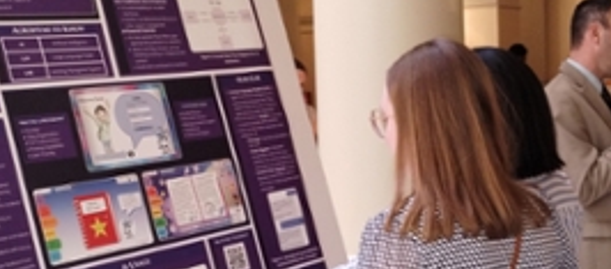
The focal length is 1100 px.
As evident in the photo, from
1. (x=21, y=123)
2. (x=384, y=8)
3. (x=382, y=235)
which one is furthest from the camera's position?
(x=384, y=8)

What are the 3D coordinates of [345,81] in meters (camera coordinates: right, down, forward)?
(0.11, -0.14, 3.04)

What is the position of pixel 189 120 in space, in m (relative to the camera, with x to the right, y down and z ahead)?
(-0.26, -0.03, 2.47)

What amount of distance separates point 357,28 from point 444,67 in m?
1.35

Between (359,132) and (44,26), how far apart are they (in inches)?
41.2

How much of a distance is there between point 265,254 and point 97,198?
49 cm

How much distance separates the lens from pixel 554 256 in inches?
66.4

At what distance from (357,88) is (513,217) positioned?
4.74ft

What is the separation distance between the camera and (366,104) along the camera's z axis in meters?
3.03

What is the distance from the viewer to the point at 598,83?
10.6 feet

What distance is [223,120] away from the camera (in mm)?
2552

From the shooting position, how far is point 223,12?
2.65m

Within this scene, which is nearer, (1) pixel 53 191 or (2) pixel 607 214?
(1) pixel 53 191

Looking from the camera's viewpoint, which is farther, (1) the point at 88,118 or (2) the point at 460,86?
(1) the point at 88,118

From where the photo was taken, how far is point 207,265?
2.42 metres

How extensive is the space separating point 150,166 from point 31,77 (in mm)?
312

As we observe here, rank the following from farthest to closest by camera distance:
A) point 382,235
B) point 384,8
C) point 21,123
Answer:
1. point 384,8
2. point 21,123
3. point 382,235

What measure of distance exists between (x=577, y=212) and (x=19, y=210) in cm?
104

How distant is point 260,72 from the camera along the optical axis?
270cm

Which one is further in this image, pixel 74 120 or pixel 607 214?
pixel 607 214

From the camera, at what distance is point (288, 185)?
105 inches

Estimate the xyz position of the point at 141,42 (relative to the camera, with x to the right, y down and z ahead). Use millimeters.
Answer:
(-353, -197, 2425)

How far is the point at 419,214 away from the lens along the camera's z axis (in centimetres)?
160
